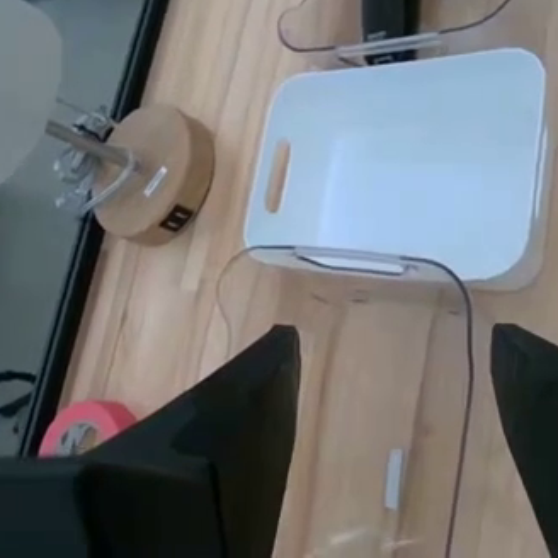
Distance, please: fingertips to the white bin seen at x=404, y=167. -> 33.0 cm.
